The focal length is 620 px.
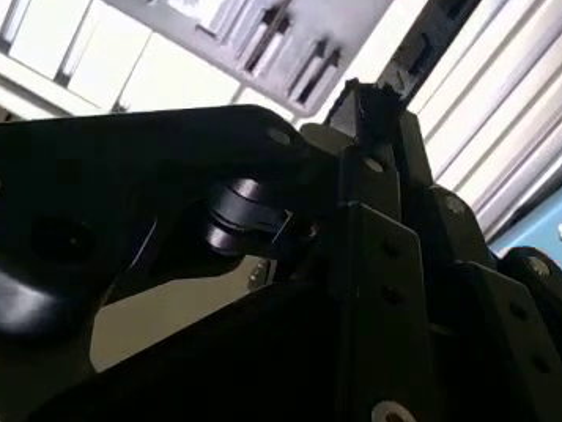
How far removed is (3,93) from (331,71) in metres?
0.21

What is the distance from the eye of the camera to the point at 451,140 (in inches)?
15.53

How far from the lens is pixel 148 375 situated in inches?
2.78

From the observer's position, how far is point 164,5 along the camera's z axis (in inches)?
14.28

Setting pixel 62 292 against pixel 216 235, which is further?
pixel 216 235

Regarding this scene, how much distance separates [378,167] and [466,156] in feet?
0.98

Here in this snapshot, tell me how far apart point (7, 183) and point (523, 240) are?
1.207 feet

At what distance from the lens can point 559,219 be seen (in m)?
0.38

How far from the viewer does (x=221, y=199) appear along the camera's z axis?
0.343 feet

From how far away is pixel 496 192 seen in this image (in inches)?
16.18

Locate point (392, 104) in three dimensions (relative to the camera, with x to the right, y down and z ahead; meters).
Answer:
(0.027, -0.026, 0.147)

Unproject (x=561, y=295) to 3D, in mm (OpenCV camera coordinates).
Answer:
(49, 15, 104)

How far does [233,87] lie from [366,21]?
94 millimetres

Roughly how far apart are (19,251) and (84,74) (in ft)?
1.17

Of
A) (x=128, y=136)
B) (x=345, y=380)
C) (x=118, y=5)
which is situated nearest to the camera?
(x=345, y=380)

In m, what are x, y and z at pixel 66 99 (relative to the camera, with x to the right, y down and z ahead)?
(-0.137, -0.072, 0.415)

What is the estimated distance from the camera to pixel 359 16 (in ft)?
1.16

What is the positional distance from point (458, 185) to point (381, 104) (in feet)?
0.92

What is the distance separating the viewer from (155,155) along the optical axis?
93 millimetres

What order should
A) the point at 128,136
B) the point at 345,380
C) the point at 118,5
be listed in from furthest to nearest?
the point at 118,5 → the point at 128,136 → the point at 345,380

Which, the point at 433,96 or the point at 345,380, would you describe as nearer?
the point at 345,380

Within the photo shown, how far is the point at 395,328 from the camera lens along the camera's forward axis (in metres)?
0.08

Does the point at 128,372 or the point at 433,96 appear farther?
the point at 433,96
